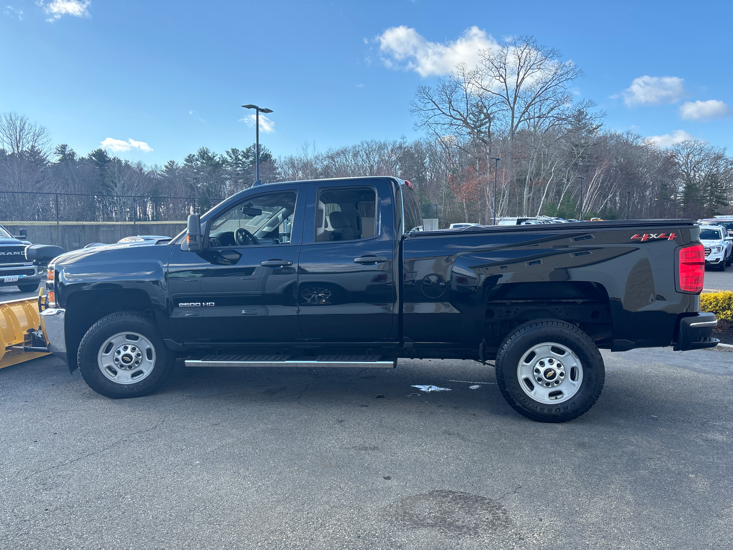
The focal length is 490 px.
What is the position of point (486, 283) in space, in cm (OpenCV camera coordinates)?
(107, 7, 432)

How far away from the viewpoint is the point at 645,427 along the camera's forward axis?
4.16 metres

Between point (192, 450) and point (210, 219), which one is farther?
point (210, 219)

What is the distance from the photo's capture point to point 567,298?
14.7 ft

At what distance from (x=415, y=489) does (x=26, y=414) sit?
375 centimetres

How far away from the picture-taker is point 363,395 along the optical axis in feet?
16.6

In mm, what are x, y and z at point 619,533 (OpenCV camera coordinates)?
(1395, 1425, 2688)

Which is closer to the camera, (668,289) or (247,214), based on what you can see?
(668,289)

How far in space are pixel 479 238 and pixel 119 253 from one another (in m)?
3.55

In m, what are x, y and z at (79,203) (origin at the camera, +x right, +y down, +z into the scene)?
(-15.18, -3.77, 25.78)

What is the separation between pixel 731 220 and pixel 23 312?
2938 cm

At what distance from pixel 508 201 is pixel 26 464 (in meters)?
55.4

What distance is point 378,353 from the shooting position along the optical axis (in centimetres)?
469

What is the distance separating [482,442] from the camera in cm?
389

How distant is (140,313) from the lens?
5059 mm

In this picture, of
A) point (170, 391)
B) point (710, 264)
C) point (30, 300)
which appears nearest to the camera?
point (170, 391)

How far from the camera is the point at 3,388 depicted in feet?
17.3

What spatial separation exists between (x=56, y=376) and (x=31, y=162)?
4094cm

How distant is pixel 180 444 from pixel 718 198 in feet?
306

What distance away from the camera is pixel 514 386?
167 inches

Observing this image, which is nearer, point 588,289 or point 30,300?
point 588,289

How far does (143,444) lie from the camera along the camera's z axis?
3.89 metres

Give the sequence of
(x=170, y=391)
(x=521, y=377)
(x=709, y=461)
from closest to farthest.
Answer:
(x=709, y=461) → (x=521, y=377) → (x=170, y=391)
